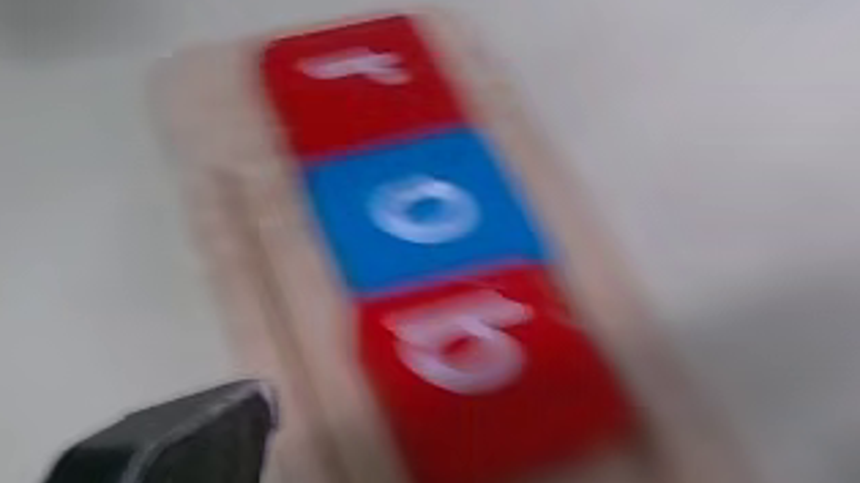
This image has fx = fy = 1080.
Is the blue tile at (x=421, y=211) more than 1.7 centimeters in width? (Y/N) Y
